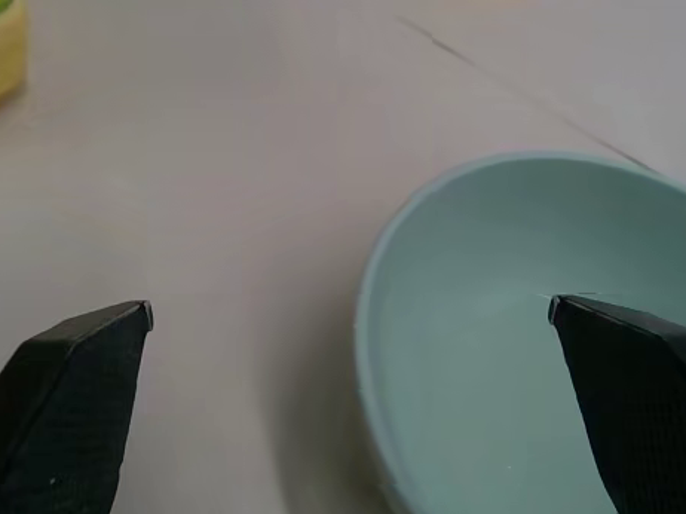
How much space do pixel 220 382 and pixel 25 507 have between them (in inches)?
4.54

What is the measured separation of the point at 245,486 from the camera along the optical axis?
0.515 ft

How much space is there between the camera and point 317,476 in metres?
0.16

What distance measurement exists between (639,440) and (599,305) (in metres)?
0.03

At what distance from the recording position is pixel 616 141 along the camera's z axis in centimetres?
28.2

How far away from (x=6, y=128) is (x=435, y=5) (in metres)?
0.23

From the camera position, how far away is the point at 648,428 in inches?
2.95

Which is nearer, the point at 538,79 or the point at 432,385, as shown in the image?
the point at 432,385

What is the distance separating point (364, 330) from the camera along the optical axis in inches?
5.13

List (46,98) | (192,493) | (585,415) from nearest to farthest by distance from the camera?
(585,415), (192,493), (46,98)

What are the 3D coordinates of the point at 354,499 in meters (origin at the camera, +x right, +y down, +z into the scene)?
(0.003, 0.067, 0.159)

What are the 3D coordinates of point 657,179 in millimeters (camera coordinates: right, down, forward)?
(92, -23, 174)

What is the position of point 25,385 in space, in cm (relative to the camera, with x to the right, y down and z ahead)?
(-3.6, 1.5, 6.5)

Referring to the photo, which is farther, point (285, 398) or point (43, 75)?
point (43, 75)

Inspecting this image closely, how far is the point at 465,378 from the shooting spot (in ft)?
0.57

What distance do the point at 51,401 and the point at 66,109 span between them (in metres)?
0.20

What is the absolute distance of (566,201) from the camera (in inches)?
7.09

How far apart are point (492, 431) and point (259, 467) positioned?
0.07m

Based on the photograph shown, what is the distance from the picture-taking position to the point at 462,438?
0.552ft

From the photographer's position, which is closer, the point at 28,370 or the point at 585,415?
the point at 28,370

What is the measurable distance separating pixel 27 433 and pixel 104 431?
0.74 inches

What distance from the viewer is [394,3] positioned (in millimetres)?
319

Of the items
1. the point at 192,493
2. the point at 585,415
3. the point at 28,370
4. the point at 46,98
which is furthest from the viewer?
the point at 46,98
